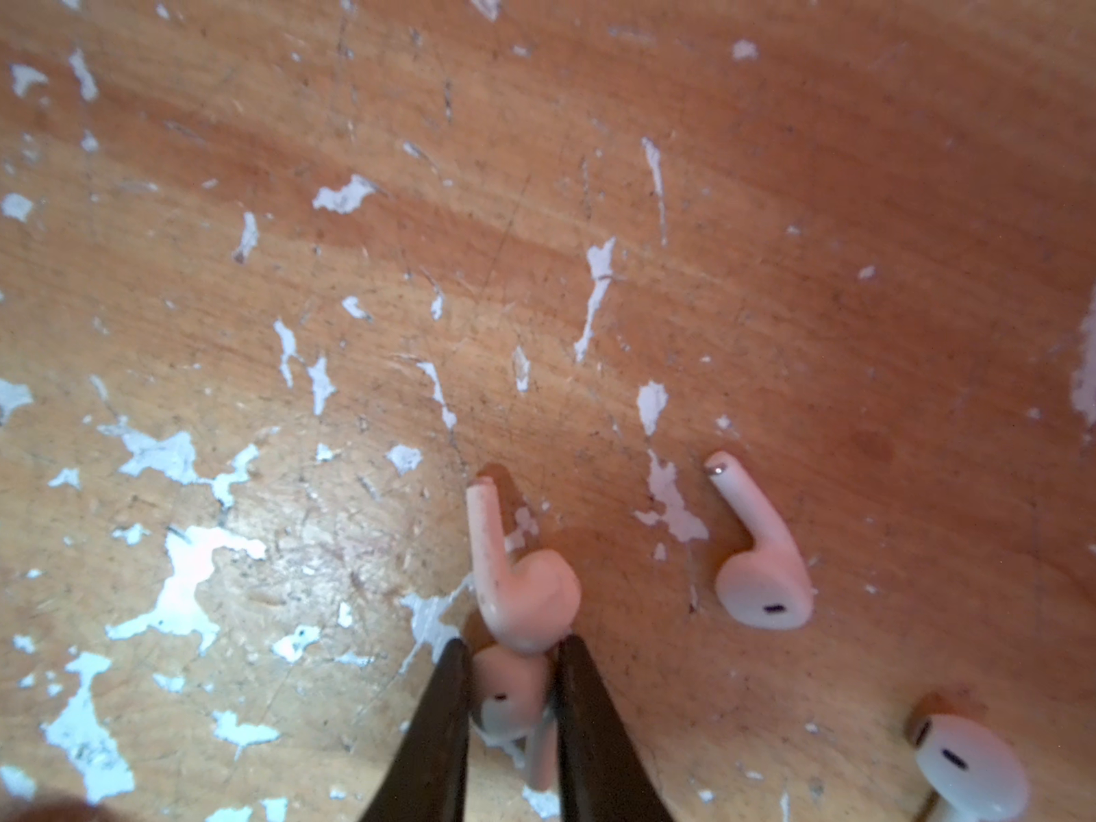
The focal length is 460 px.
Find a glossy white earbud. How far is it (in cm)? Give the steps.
Location: (528, 594)
Edges: (470, 533), (563, 636)
Apparent span = √((563 − 470)² + (636 − 533)²) = 139 px
Physical span ≈ 2.5 cm
Depth = focal length × physical span / apparent span = 460 × 2.5 / 139 = 8.3 cm
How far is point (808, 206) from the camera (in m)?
0.09
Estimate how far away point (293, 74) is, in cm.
9.0
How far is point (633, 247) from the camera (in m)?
0.09
